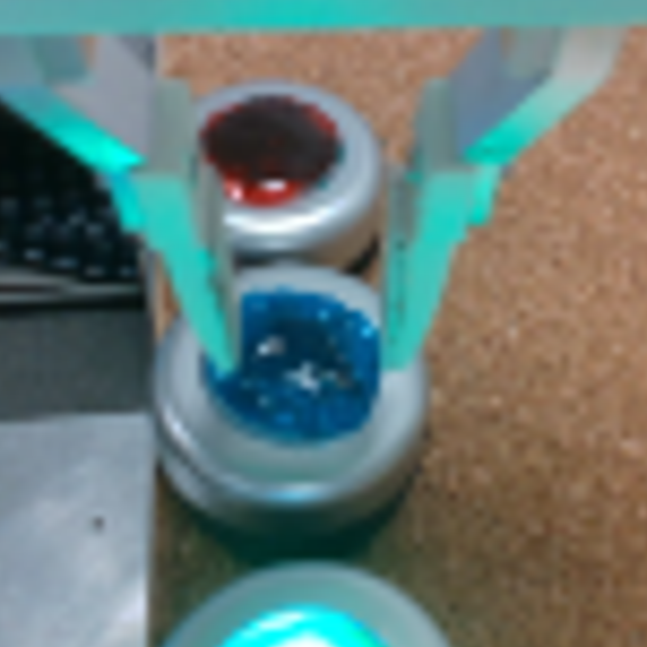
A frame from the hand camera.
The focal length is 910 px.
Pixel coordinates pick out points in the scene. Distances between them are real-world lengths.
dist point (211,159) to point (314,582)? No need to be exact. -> ~12 cm
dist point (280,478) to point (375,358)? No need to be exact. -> ~4 cm
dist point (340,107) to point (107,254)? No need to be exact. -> ~172 cm
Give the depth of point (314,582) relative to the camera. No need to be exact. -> About 19 cm.
